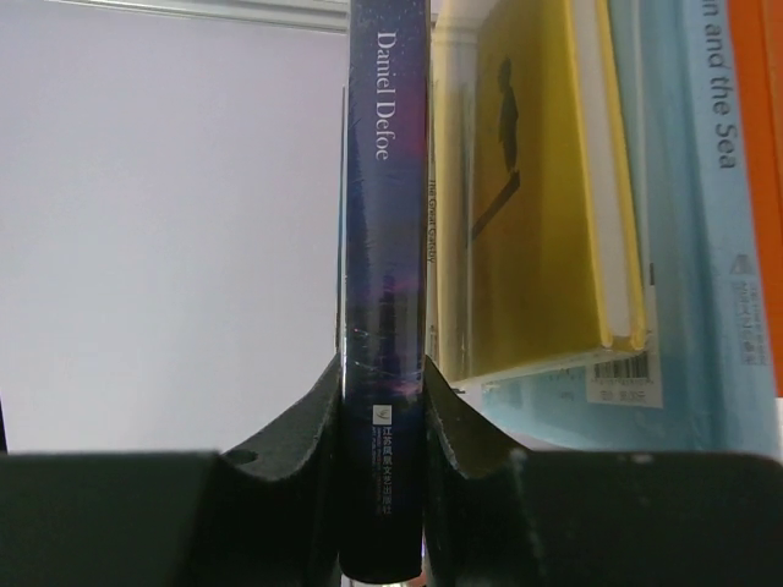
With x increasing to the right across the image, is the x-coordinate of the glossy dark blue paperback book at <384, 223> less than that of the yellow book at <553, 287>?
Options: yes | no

yes

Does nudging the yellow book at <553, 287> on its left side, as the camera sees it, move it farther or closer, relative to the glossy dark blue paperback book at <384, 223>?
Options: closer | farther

farther

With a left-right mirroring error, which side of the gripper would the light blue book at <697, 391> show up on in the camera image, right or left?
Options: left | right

left

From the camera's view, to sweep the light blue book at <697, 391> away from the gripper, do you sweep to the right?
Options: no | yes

yes

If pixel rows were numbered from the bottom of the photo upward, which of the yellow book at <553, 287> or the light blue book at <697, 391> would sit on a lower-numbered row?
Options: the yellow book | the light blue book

the light blue book

